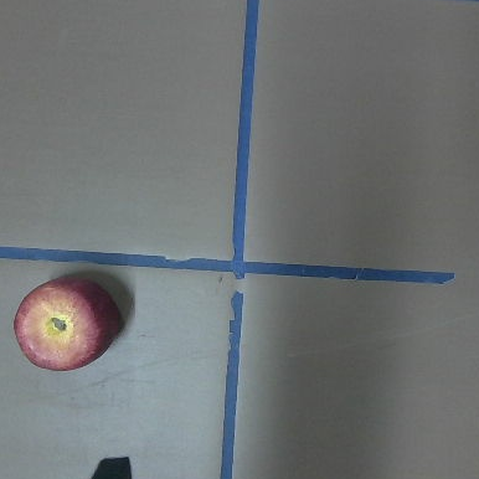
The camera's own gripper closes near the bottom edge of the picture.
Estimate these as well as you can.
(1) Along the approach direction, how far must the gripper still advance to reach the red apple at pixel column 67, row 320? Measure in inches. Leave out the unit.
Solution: 10.9
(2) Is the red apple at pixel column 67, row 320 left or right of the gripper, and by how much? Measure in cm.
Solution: 16.2 left
